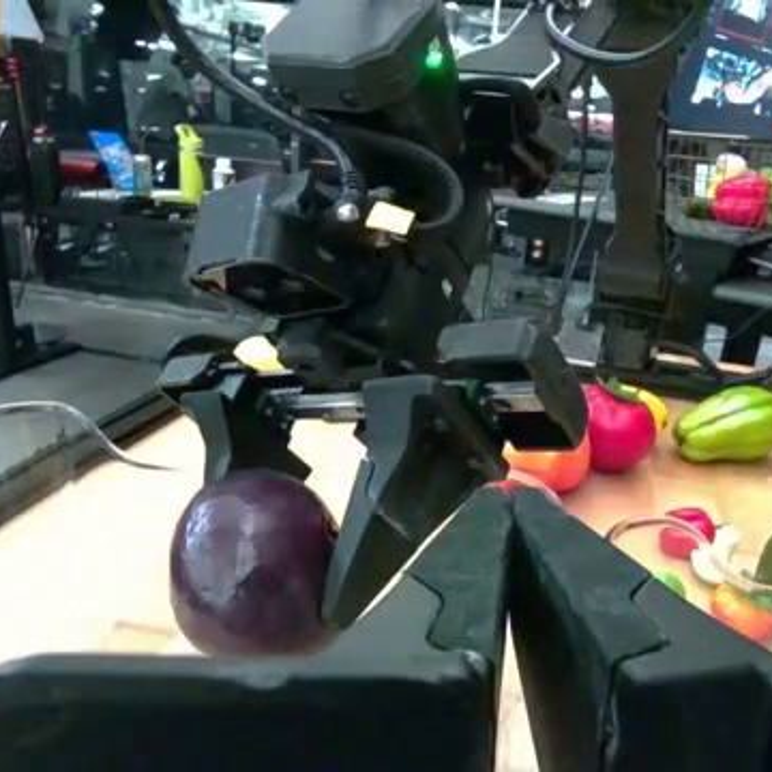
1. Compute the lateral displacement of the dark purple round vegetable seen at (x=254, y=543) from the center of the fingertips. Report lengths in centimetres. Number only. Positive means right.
-6.6
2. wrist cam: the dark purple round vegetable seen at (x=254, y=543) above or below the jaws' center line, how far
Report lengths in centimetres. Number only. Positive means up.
-5.3
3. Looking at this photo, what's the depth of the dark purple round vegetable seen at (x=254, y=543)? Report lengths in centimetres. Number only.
19.9
